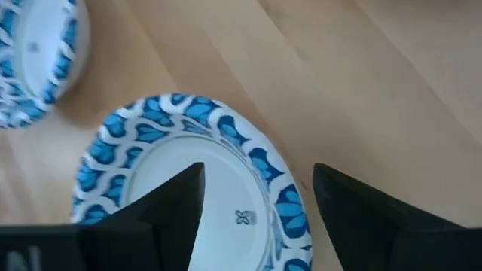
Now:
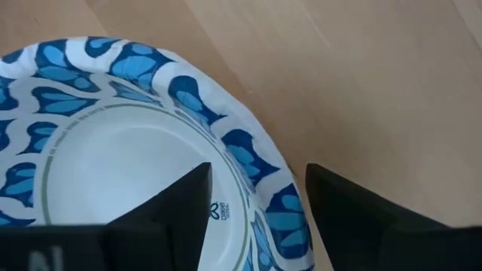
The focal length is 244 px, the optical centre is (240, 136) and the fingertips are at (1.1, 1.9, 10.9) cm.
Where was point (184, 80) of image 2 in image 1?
[226, 118]
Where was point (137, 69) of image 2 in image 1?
[199, 112]
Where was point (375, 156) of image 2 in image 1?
[366, 172]
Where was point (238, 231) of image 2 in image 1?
[263, 233]
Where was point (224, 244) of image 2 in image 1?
[252, 244]
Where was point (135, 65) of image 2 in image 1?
[198, 109]
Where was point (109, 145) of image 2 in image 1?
[173, 163]
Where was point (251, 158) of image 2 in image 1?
[266, 165]
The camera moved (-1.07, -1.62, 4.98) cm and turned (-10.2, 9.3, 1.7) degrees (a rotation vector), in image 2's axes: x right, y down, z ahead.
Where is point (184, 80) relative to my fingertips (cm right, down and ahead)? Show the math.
In image 1: (226, 118)
Lens distortion: small
Without the rotation = (226, 118) rotated by (10.2, -9.3, -1.7) degrees = (183, 73)
Parallax in y = 73 - 80 = -7 px, too small to triangulate
Estimated depth ~ 9.0 cm
Right of the camera = (x - centre x) * depth / focal length = (184 - 240) * 9.0 / 244 = -2.1 cm
Down from the camera = (y - centre y) * depth / focal length = (80 - 136) * 9.0 / 244 = -2.1 cm
From the fingertips = (right, down, depth) - fingertips = (-2.1, -2.1, 9.0) - (1.1, 1.9, 10.9) = (-3.2, -4.0, -1.9) cm
If I closed now, would that point be between the fingertips? no
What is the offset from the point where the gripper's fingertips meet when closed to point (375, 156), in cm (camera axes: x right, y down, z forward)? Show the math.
In image 1: (366, 172)
Lens distortion: small
Without the rotation = (366, 172) rotated by (10.2, -9.3, -1.7) degrees = (319, 124)
Parallax in x = 319 - 375 = -56 px
Pixels from centre = 319 - 240 = 79 px
Depth = (focal length * move right - pixels from centre * move ahead) / parallax = (244 * (-1.07) - 79 * 4.98) / (-56) = (-261.08 - 393.42) / (-56) = -654.5 / (-56) = 11.7 cm
Right of the camera = (x - centre x) * depth / focal length = (375 - 240) * 11.7 / 244 = 6.5 cm
Down from the camera = (y - centre y) * depth / focal length = (156 - 136) * 11.7 / 244 = 1.0 cm
From the fingertips = (right, down, depth) - fingertips = (6.5, 1.0, 11.7) - (1.1, 1.9, 10.9) = (5.4, -0.9, 0.8) cm
If I closed now, would that point be between the fingertips? no
